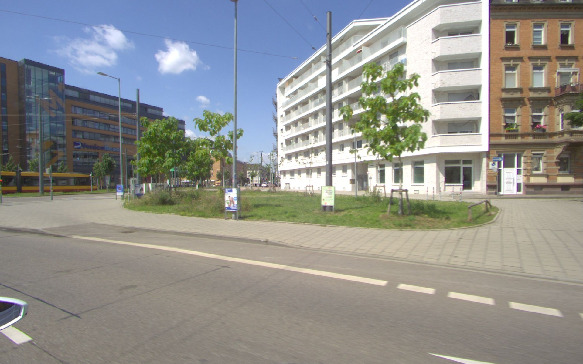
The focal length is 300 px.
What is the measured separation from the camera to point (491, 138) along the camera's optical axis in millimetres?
26623

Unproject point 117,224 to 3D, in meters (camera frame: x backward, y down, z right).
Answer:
(-11.61, 1.40, -6.77)

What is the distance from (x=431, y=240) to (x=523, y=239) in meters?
2.32

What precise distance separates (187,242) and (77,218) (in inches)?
313

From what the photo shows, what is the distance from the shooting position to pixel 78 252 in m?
7.09

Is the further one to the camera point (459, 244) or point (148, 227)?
point (148, 227)

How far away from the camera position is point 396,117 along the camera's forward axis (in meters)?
10.8

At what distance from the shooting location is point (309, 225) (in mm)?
10562

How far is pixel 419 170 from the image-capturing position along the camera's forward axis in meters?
31.3

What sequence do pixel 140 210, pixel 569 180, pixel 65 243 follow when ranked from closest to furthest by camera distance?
pixel 65 243 → pixel 140 210 → pixel 569 180

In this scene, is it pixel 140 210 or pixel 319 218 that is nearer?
pixel 319 218

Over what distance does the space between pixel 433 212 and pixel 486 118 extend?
18246 millimetres

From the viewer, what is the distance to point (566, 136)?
25.4m

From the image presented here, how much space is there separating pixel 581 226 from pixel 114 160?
182 ft

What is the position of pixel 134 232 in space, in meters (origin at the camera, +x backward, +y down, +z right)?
(-10.31, 1.50, -5.46)

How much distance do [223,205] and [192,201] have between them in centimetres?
353

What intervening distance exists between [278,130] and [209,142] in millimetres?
48130

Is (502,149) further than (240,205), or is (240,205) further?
(502,149)

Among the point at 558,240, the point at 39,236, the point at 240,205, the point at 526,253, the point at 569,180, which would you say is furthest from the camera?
the point at 569,180

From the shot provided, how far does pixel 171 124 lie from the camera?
20302 millimetres

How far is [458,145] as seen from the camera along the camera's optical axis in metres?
26.8

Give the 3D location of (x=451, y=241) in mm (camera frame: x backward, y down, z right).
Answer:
(-7707, 1337, 4142)

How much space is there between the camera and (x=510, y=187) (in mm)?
26874
